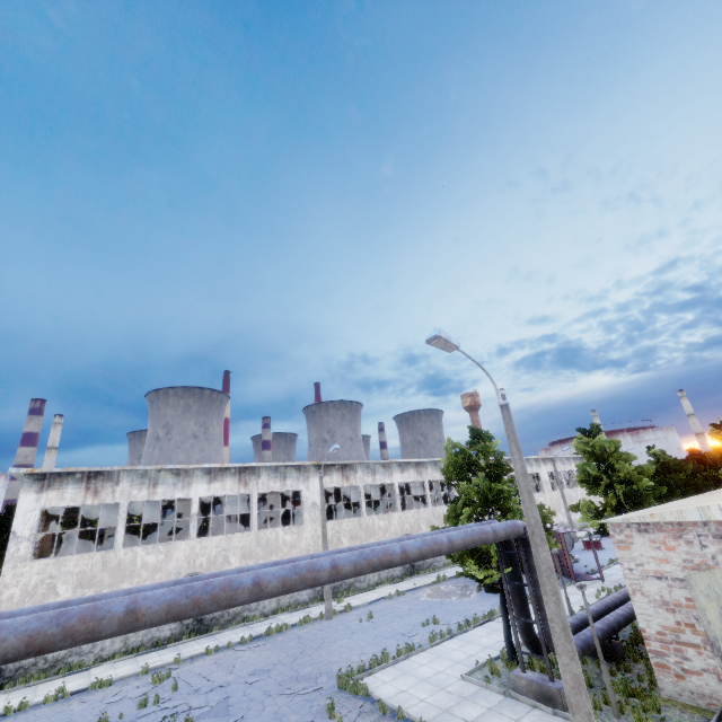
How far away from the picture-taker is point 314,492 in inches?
1163

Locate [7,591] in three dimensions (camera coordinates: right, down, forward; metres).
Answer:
(-17.83, 11.63, 18.20)

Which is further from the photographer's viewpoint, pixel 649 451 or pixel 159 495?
pixel 649 451

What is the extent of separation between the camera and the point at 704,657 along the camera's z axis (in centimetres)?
1062

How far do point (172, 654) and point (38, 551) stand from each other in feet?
72.2

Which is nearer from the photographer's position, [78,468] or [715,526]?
[715,526]

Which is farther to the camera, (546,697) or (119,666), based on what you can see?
(119,666)

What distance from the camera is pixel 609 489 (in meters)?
23.4

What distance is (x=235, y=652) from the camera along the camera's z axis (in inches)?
735

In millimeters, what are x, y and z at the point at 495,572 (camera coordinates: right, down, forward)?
(5111, 8020, 13688)

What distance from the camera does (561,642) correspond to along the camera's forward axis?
764 cm

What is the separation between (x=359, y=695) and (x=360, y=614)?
10.4 meters

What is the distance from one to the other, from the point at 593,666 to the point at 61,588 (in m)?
25.4

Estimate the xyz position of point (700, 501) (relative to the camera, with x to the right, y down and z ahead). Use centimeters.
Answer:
(1288, 534, 1372)

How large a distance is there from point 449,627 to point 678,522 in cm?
1183

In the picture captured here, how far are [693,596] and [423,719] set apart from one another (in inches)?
341

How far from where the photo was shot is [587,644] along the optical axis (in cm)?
1277

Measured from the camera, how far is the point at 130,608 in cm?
620

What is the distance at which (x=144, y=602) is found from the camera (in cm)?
636

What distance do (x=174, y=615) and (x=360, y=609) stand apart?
69.7 feet

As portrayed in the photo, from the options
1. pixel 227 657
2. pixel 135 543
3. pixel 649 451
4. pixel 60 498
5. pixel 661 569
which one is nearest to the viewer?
pixel 661 569

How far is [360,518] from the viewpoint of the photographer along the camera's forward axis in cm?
3116

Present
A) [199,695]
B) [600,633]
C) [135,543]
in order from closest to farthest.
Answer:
[600,633] < [199,695] < [135,543]
